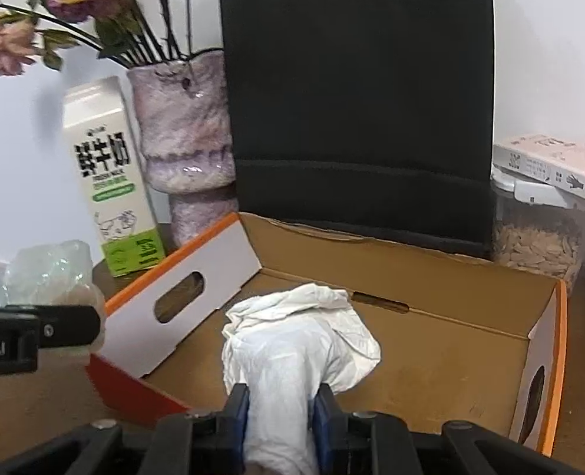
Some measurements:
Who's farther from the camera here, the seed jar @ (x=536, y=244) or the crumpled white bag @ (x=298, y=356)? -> The seed jar, I'd say.
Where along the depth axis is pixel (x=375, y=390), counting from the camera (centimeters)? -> It's roughly 31.9 centimeters from the lens.
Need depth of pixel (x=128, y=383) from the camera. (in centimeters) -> Somewhere near 26.1 centimeters.
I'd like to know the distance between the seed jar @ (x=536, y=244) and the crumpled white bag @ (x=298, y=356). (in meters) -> It comes to 0.338 meters.
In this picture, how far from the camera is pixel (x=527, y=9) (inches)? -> Depth: 14.2 inches.
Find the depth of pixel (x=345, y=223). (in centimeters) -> Pixel (x=345, y=223) sits about 43.0 centimeters away.
